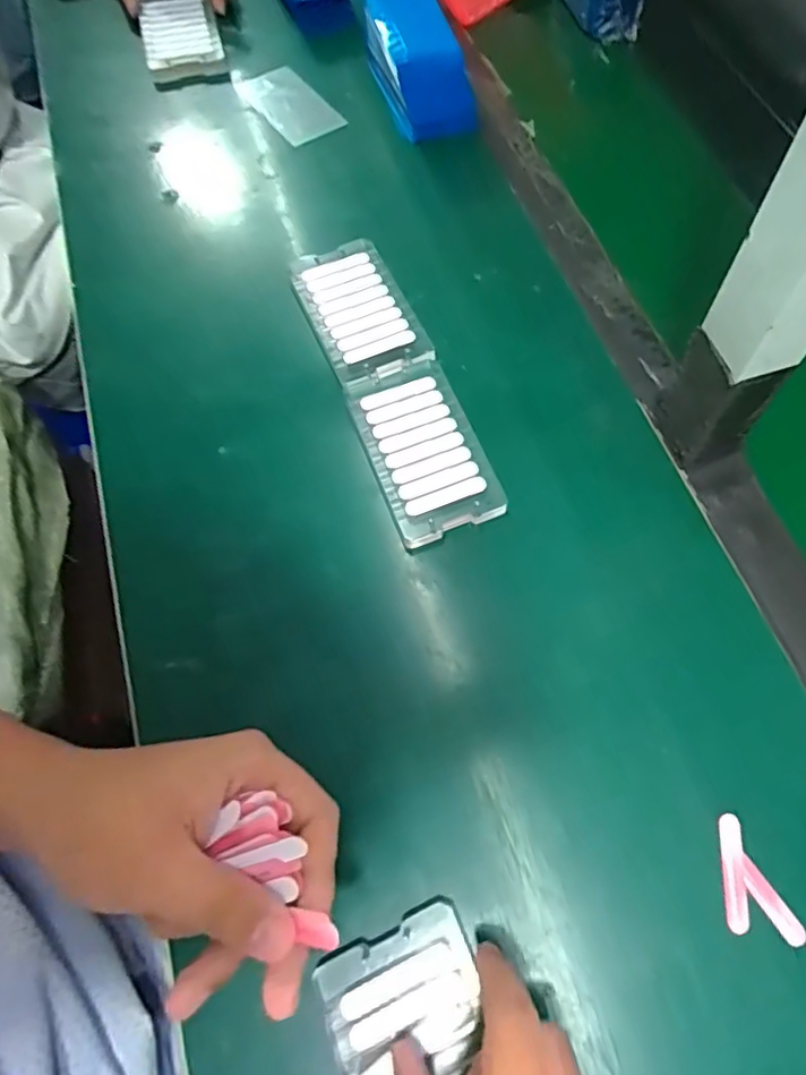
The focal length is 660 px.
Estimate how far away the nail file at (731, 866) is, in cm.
32.6
